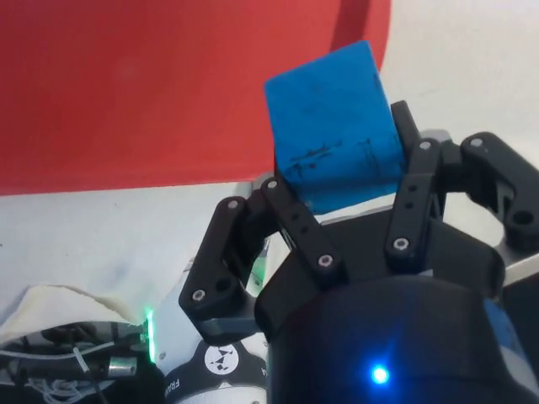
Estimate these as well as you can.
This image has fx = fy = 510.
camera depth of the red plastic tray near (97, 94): 41 cm
